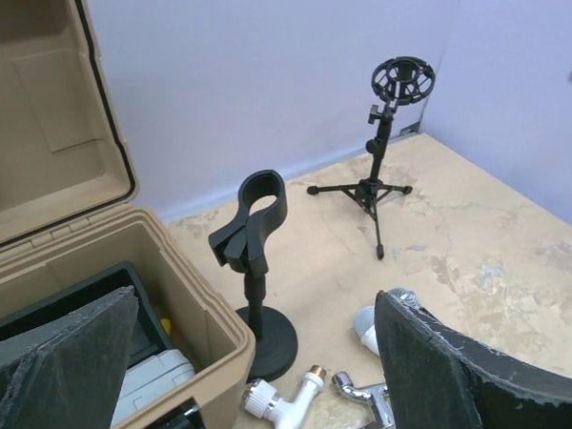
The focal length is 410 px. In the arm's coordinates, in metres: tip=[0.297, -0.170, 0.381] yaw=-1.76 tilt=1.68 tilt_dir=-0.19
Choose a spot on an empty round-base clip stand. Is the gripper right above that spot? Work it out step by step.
Empty round-base clip stand: pixel (258, 258)
Going straight down, the gripper lands: below the image
Error right in the image: about -0.006 m
Error up in the image: about 0.156 m
Image right, in the arm's axes = (cos(yaw), sin(yaw)) = (cos(-1.76), sin(-1.76)) = (-0.188, -0.982)
Image up, in the arm's axes = (-sin(yaw), cos(yaw)) = (0.982, -0.188)
Move = error right * image right + error up * image up = -0.006 * (-0.188, -0.982) + 0.156 * (0.982, -0.188) = (0.154, -0.023) m
Goal = tip + move = (0.297, -0.170) + (0.154, -0.023) = (0.451, -0.193) m
Distance to move = sqrt(0.154^2 + (-0.023)^2) = 0.156 m
Lined up (within 0.02 m)? 0.156 >= 0.02, so no
